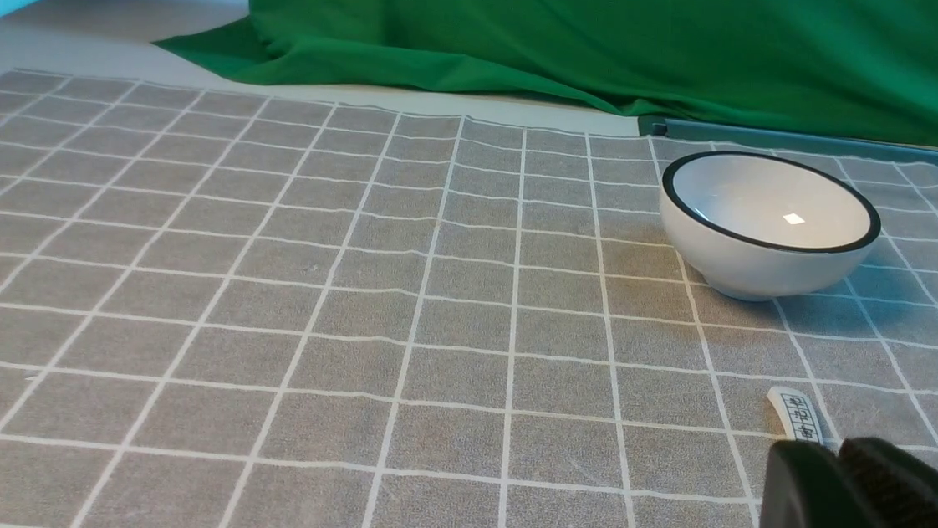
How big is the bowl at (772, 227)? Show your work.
True span ≈ 11.2 cm
Opposite edges: (665, 226), (880, 226)
Span in pixels = 880 - 665 = 215 px
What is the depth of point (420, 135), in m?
0.564
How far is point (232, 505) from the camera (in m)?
0.279
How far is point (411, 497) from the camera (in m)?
0.290
